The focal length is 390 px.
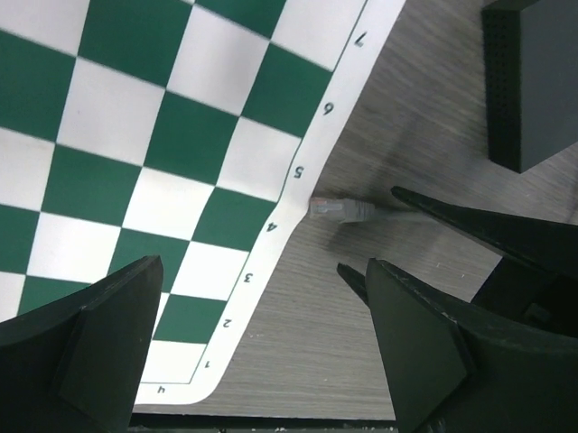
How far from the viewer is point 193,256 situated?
0.22m

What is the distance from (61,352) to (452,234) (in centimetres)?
27.4

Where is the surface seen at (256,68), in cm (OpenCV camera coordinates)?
(-1.5, -6.9, 18.2)

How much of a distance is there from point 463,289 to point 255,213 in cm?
21.0

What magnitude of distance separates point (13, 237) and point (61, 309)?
4.63 inches

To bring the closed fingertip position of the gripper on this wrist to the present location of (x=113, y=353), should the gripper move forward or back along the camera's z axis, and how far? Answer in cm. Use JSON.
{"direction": "back", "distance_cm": 4.9}

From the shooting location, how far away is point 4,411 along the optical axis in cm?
6.0

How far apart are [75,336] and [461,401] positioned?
0.08 meters

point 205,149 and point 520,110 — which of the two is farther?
point 520,110

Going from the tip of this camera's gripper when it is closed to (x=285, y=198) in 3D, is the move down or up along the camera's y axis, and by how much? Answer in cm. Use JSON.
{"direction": "up", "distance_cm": 2.9}

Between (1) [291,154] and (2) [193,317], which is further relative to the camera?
(2) [193,317]

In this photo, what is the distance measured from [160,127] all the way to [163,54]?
0.105 feet

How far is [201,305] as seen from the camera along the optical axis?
0.780 feet

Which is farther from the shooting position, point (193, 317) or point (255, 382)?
point (255, 382)

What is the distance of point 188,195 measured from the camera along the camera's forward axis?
19.9 cm

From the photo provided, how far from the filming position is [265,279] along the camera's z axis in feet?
0.81

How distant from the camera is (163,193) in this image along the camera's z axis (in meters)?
0.19

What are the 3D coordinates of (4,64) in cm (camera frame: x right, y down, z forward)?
(-11.1, -5.9, 14.5)

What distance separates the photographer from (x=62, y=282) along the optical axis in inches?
7.74

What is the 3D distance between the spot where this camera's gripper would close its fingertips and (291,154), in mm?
82

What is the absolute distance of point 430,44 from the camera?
0.21 meters

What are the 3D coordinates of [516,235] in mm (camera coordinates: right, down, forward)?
(105, 9, 184)

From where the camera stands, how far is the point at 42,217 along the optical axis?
0.583ft

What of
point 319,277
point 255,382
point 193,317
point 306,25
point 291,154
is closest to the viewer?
point 306,25

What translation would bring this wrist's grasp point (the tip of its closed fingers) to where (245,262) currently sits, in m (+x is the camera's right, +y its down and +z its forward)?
(-0.016, 0.009, 0.086)

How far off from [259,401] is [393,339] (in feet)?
0.74

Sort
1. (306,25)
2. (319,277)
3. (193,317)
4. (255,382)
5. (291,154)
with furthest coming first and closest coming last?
(255,382) > (319,277) > (193,317) > (291,154) > (306,25)
